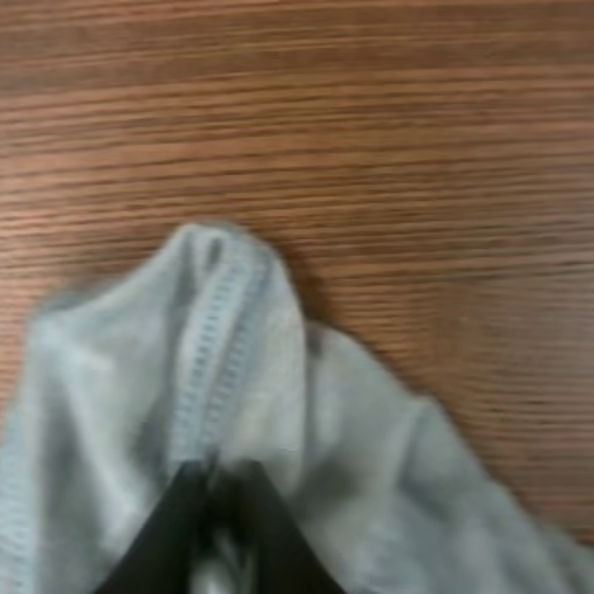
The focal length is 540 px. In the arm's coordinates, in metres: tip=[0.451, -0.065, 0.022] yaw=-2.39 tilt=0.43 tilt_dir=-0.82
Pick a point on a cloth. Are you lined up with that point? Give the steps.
Cloth: at (180, 372)
Going straight down, the gripper lands at: (222, 447)
Offset right in the image ≈ -0.009 m
Offset up in the image ≈ 0.017 m
Image right, in the arm's axes = (cos(yaw), sin(yaw)) = (cos(-2.39), sin(-2.39)) = (-0.731, -0.683)
Image up, in the arm's axes = (-sin(yaw), cos(yaw)) = (0.683, -0.731)
Move = offset right × image right + offset up × image up = -0.009 × (-0.731, -0.683) + 0.017 × (0.683, -0.731) = (0.018, -0.006) m
New position = tip + move = (0.451, -0.065) + (0.018, -0.006) = (0.469, -0.071) m
Distance to move = √(0.018² + (-0.006)²) = 0.019 m
Lined up (within 0.02 m)? 0.019 < 0.02, so yes
